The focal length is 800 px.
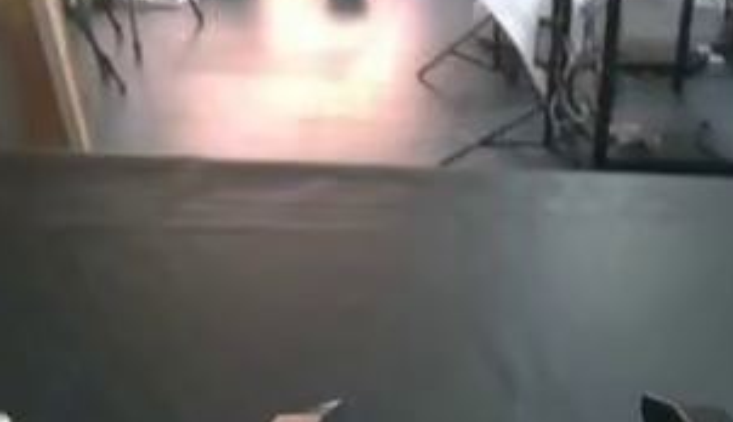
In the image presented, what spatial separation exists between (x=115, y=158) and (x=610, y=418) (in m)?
0.431

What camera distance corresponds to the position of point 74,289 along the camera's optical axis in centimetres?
46.4

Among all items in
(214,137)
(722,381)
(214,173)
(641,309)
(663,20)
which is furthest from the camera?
(663,20)

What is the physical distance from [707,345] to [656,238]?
4.33 inches

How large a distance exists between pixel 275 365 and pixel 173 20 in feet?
14.132

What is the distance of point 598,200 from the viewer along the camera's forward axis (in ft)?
1.747

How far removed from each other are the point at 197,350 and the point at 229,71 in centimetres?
333.8

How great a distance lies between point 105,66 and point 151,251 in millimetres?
3152

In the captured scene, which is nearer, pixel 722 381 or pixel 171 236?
pixel 722 381

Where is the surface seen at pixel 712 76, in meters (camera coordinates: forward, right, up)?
(3.309, 1.493, 0.582)

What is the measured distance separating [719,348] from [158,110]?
3.011 m

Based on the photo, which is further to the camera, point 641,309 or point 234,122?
point 234,122

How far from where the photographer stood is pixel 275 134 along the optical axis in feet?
9.609

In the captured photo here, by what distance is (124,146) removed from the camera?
286.9 centimetres

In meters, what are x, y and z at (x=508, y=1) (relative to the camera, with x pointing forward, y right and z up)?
(3.141, 0.568, 0.830)

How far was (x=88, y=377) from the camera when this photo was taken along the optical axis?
395 mm

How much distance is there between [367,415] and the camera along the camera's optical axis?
35.7 centimetres

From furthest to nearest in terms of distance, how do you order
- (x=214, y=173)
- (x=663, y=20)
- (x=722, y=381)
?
(x=663, y=20)
(x=214, y=173)
(x=722, y=381)

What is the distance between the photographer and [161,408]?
37.1 cm

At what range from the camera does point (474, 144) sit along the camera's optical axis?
256.2cm

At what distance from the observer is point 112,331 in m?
0.426

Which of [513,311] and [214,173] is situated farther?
[214,173]

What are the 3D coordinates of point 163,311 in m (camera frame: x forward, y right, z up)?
(0.440, -0.106, -0.054)
